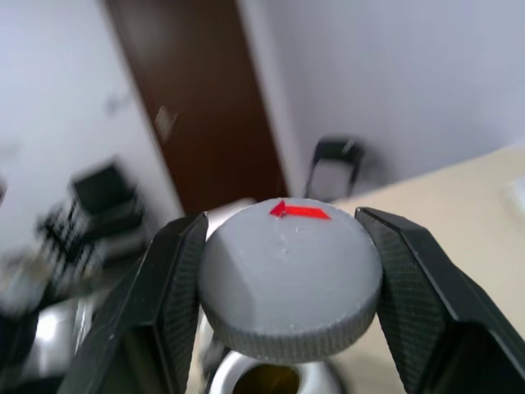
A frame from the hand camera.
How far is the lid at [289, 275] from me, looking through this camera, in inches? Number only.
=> 3.1
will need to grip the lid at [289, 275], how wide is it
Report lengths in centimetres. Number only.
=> 4.5
